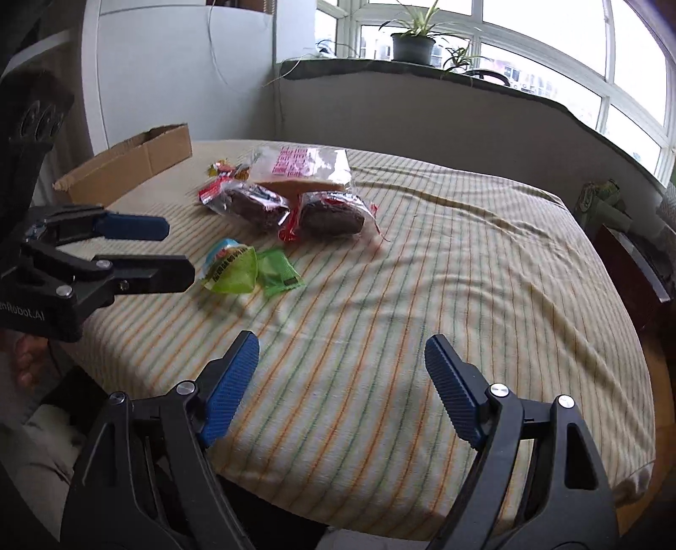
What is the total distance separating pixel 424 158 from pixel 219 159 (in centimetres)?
59.6

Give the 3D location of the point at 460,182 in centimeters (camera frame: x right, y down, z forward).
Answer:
(16.3, -11.3, 31.0)

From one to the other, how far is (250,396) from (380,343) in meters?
0.07

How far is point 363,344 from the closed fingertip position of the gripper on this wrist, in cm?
1.3

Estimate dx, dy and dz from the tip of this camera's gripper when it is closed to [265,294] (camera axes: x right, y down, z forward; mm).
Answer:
(-46, -20, 25)

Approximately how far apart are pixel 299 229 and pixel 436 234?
4.58 inches

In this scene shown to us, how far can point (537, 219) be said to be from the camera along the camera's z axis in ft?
0.82

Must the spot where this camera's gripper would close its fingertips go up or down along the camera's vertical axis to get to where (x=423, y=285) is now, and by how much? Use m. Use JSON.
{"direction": "up", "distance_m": 0.024}

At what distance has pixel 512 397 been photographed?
6.2 cm

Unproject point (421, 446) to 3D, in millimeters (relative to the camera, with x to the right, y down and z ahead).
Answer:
(36, 79, 91)

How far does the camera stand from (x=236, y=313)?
14.3 cm

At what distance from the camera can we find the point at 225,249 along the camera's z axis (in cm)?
15.6

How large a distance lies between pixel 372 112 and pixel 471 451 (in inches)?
32.18

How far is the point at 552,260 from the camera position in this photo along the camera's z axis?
0.19m

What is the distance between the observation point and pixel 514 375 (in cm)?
11.3

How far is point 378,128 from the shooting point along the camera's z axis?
2.339ft

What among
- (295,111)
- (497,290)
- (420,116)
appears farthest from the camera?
(295,111)

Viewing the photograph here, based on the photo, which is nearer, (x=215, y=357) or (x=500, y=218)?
(x=215, y=357)

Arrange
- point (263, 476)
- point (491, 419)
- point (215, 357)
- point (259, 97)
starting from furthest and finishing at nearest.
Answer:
point (259, 97)
point (215, 357)
point (263, 476)
point (491, 419)

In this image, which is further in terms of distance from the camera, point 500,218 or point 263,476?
point 500,218

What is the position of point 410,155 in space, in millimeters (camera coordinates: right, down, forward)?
(220, -341, 726)

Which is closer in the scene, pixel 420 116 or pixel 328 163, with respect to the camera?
pixel 328 163

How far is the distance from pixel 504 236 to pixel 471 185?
12.1 cm

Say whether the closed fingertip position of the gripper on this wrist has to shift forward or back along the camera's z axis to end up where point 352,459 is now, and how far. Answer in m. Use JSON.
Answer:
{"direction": "back", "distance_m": 0.041}

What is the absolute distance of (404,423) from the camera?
100 mm

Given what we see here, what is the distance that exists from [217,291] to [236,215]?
71mm

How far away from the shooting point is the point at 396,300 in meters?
0.15
